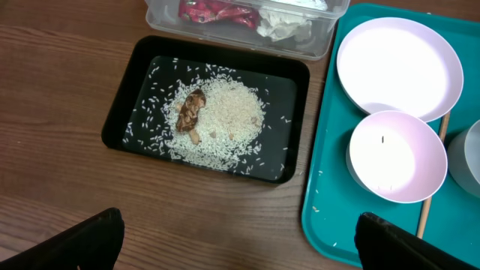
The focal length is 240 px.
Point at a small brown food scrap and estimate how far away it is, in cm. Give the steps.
Pixel: (196, 100)
Edge pixels: (181, 131), (200, 89)
Size in pixels = sqrt((200 - 181)**2 + (131 - 89)**2) = 46 px
True size ~ 7.0 cm
Depth = focal length * true size / size in pixels = 240 * 7.0 / 46 = 36.5 cm
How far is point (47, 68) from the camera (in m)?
0.411
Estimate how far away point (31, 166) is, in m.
0.364
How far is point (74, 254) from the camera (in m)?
0.068
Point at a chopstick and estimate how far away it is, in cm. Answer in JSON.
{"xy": [425, 210], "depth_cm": 32.6}
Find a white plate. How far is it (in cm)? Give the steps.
Pixel: (399, 66)
Edge pixels: (336, 58), (462, 77)
Size in pixels = sqrt((462 - 336)**2 + (77 - 58)**2) = 127 px
True size ~ 18.6 cm
Depth = focal length * true size / size in pixels = 240 * 18.6 / 127 = 35.1 cm
